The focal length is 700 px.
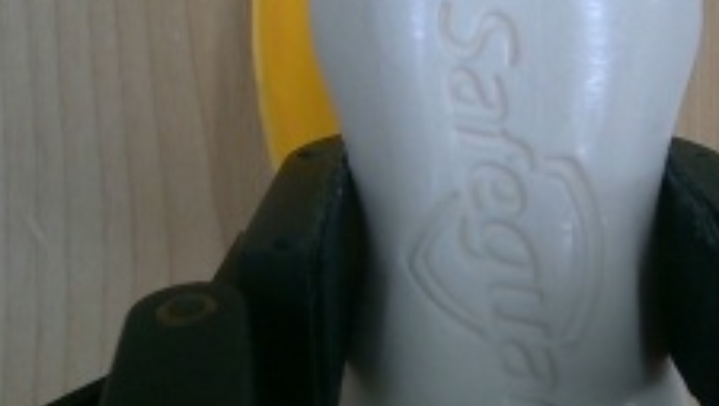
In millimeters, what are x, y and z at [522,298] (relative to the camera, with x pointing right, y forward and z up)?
(16, 68, -9)

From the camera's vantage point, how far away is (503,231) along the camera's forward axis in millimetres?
67

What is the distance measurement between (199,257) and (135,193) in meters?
0.022

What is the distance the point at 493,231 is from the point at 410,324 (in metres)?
0.013

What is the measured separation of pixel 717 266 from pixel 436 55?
35 mm

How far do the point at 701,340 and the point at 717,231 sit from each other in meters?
0.012

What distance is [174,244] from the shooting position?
0.601 feet

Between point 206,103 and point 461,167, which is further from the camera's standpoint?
point 206,103

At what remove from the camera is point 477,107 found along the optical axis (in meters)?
0.066

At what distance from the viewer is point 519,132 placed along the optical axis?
0.066 m

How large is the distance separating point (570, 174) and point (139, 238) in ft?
0.455

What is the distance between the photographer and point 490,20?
0.065 m

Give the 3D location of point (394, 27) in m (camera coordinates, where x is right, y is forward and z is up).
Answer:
(0.004, 0.066, 0.017)

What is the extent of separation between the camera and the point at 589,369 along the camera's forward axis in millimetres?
68

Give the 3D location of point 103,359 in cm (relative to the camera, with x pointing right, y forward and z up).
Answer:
(-6.3, 18.5, -3.9)

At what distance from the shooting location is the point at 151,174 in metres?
0.181

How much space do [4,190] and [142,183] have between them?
0.104ft

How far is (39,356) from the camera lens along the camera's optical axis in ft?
0.604

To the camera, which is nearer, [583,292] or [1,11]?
[583,292]

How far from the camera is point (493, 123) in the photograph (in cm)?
6.6
